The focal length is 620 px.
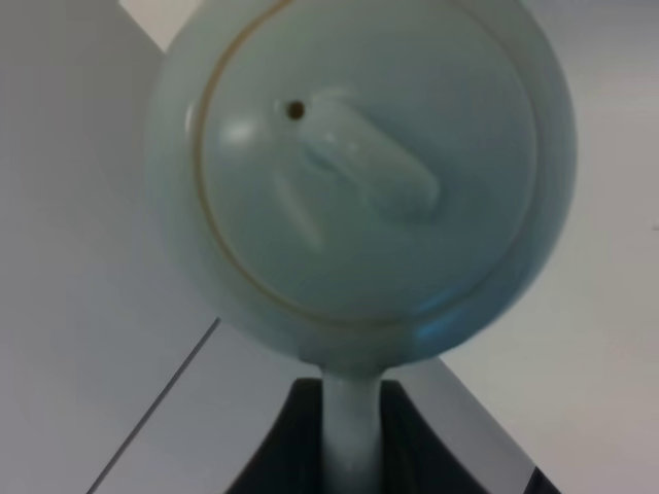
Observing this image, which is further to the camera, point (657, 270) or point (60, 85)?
point (60, 85)

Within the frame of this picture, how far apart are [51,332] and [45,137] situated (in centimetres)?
12.6

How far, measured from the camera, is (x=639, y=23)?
163 millimetres

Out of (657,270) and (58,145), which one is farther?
(58,145)

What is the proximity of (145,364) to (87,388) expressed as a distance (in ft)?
0.130

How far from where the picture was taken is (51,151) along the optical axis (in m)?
0.386

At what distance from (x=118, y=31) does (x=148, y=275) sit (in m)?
0.157

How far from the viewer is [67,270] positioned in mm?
403

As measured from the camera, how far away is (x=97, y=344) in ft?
1.373

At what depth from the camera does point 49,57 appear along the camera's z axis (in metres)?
0.375

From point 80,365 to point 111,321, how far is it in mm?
35

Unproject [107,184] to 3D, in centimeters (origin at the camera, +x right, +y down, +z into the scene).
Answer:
(-14.0, -3.9, 40.2)

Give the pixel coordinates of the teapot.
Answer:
(360, 175)

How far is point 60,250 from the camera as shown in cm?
39.9

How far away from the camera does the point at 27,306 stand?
0.405m

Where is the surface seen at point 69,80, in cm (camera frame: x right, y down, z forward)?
(-15.6, -10.0, 38.3)

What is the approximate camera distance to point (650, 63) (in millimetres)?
168
